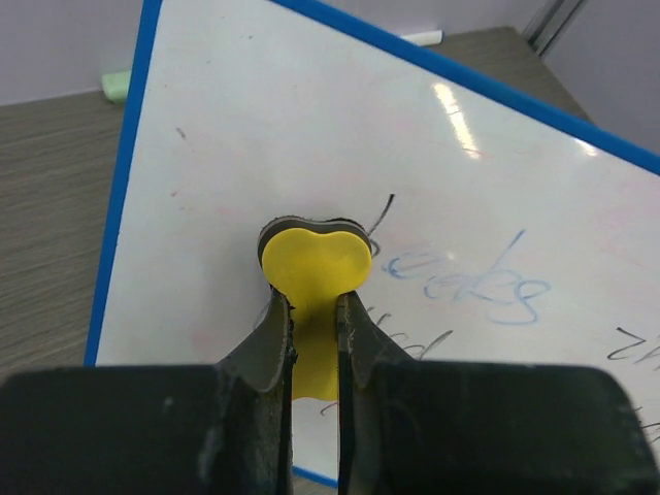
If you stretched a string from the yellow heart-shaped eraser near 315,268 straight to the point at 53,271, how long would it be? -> Approx. 23 centimetres.
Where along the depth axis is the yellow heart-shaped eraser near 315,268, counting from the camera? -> Approx. 13 centimetres.
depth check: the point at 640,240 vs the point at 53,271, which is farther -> The point at 53,271.
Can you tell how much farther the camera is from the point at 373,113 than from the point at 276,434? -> Approx. 8 centimetres.
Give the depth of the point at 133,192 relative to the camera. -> Approx. 15 centimetres.
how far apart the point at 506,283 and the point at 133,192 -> Approx. 15 centimetres.
